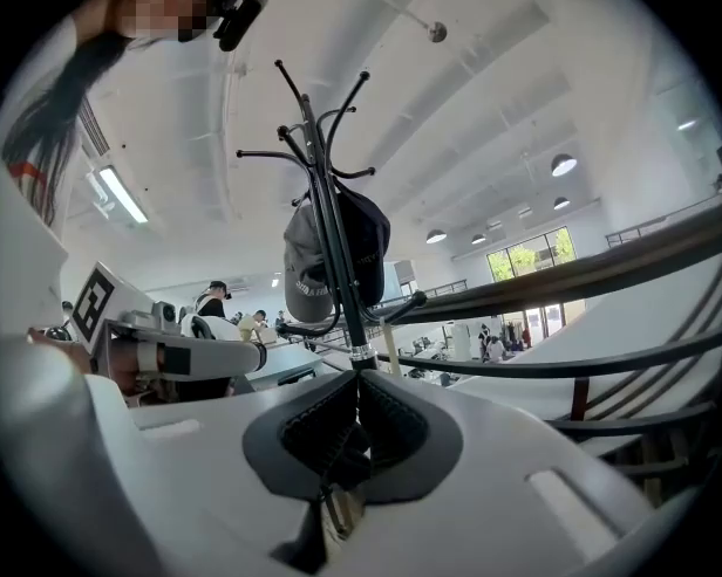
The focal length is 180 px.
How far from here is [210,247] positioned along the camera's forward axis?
324.8 centimetres

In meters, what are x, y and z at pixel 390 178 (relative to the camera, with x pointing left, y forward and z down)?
(-0.677, 3.601, -2.494)

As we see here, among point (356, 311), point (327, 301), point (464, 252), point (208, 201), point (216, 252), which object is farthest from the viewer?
point (464, 252)

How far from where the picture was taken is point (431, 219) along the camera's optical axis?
515.9cm

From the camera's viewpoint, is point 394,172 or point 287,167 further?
point 394,172

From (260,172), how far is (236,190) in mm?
589

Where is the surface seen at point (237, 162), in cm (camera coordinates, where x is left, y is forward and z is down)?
(189.7, 203.7, -194.0)

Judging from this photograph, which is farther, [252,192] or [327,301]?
[252,192]

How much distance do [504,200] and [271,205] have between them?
632.0 cm

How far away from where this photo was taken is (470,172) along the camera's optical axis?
3.413 m

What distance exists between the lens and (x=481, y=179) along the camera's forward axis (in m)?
3.603

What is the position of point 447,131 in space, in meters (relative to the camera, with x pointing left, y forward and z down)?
(-1.591, 2.427, -2.893)

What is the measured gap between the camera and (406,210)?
4.723 metres

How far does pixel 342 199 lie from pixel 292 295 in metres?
0.235

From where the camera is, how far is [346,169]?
3122 mm

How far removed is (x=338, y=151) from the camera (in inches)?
103.95

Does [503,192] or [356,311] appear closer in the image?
[356,311]

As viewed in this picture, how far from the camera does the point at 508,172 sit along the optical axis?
124.63 inches

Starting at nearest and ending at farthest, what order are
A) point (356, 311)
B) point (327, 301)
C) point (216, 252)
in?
point (356, 311) < point (327, 301) < point (216, 252)

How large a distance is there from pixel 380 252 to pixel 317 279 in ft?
0.431

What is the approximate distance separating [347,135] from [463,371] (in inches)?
132.50

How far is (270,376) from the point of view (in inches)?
37.42

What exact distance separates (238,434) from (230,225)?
4.610 m
